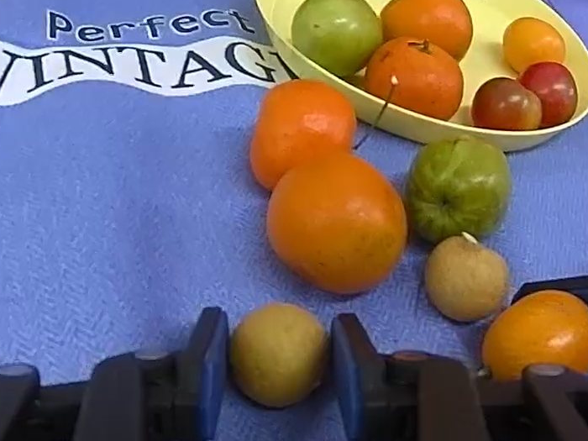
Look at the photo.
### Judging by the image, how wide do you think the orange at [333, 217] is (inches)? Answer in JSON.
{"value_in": 1.6}

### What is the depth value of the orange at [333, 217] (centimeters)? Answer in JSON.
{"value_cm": 17.2}

